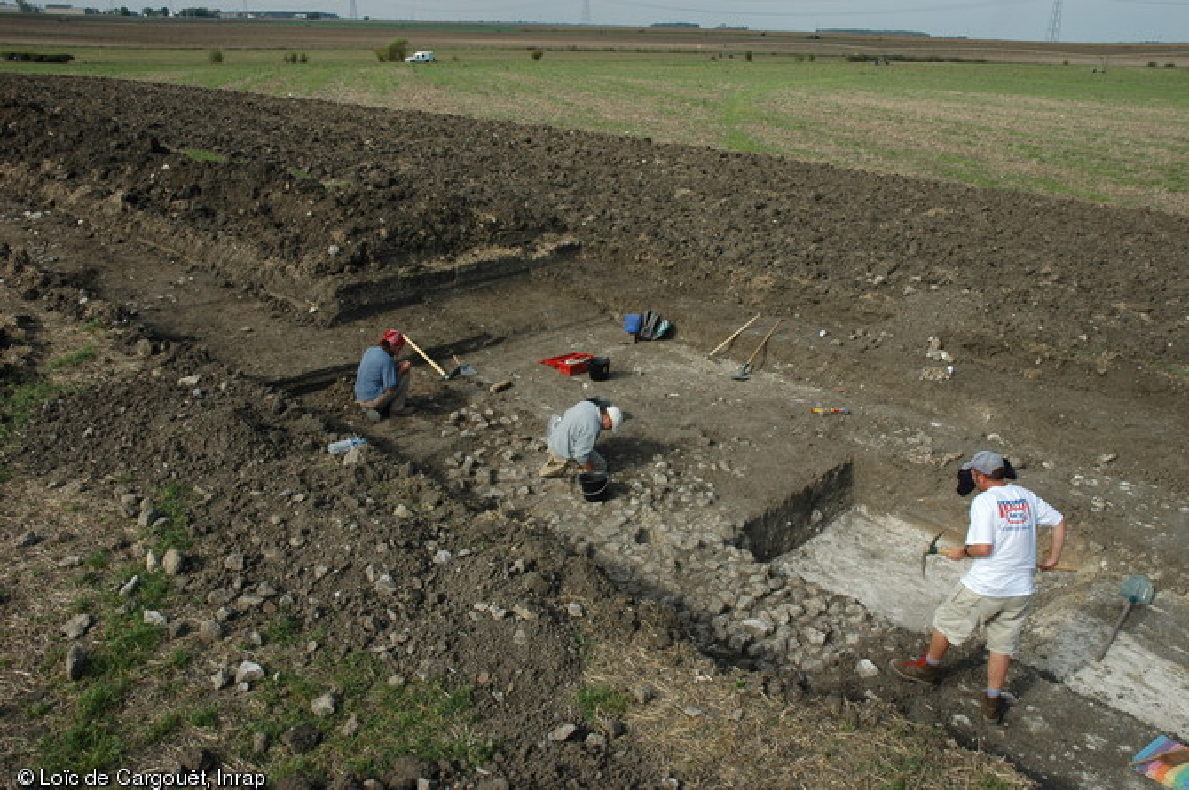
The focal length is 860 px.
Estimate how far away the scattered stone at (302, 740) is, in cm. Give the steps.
Edge pixels: (282, 738), (321, 738)
Physical size ~ 21.8 cm
Size in the image = 321 - 282 = 39 px
Depth = focal length * physical size / size in the image = 860 * 21.8 / 39 = 480.7 cm
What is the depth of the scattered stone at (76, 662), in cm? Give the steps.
Edge pixels: (80, 644), (71, 680)
Physical size ~ 22.6 cm
Size in the image = sqrt((80 - 71)**2 + (680 - 644)**2) = 37 px
Depth = focal length * physical size / size in the image = 860 * 22.6 / 37 = 525.3 cm
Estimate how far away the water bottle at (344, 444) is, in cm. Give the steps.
Edge pixels: (327, 451), (366, 441)
Physical size ~ 37.9 cm
Size in the image = sqrt((366 - 327)**2 + (451 - 441)**2) = 40 px
Depth = focal length * physical size / size in the image = 860 * 37.9 / 40 = 814.9 cm
